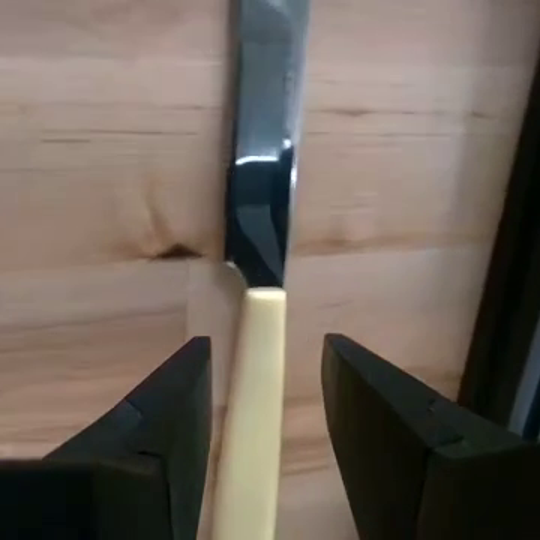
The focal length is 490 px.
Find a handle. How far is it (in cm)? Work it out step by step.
Pixel: (248, 471)
Opposite edges: (228, 412), (281, 416)
Apparent size = √((281 − 228)² + (416 − 412)²) = 53 px
Real size ≈ 1.5 cm
Distance from the camera = focal length × real size / apparent size = 490 × 1.5 / 53 = 13.9 cm
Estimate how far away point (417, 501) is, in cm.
6.3
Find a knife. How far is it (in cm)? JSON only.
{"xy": [272, 27], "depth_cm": 10.5}
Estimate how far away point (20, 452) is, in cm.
13.0
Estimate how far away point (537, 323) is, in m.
0.13
